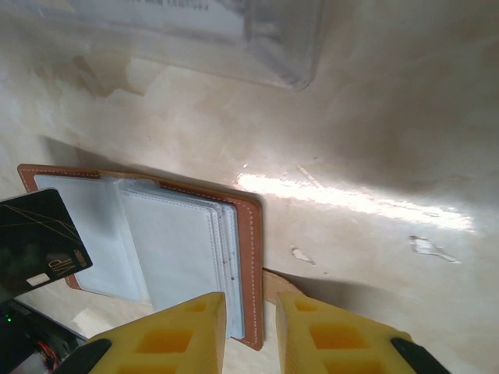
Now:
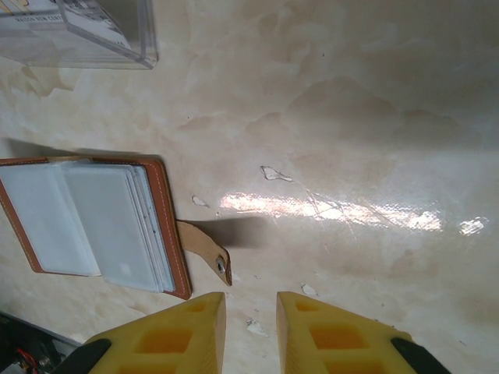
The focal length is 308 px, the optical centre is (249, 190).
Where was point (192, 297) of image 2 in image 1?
[261, 345]
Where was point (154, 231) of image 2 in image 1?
[233, 278]
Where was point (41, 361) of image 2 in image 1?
[62, 357]
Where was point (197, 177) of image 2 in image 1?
[307, 229]
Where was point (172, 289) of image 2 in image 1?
[241, 336]
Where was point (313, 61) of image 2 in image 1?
out of view
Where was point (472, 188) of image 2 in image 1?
out of view
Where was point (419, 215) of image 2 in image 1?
out of view
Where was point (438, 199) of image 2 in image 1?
out of view
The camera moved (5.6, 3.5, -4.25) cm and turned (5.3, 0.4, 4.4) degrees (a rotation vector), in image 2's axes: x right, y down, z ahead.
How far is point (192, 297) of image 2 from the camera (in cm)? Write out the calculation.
Match in image 1: (261, 345)
Lens distortion: small
With the camera's turn undone = (261, 345) rotated by (-5.3, -0.4, -4.4) degrees = (273, 381)
Disparity in y = 381 - 297 = 84 px
Pixels from centre = 381 - 190 = 191 px
Depth = (focal length × move down - pixels from centre × move ahead) / disparity = (308 × 3.5 - 191 × (-4.25)) / 84 = (1078 - (-811.75)) / 84 = 1889.75 / 84 = 22.5 cm
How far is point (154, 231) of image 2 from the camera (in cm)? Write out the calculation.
Match in image 1: (233, 278)
Lens distortion: small
With the camera's turn undone = (233, 278) rotated by (-5.3, -0.4, -4.4) degrees = (238, 311)
Disparity in x = 238 - 154 = 84 px
Pixels from centre = 238 - 249 = -11 px
Depth = (focal length × move right - pixels from centre × move ahead) / disparity = (308 × 5.6 - (-11) × (-4.25)) / 84 = (1724.8 - 46.75) / 84 = 1678.05 / 84 = 20.0 cm
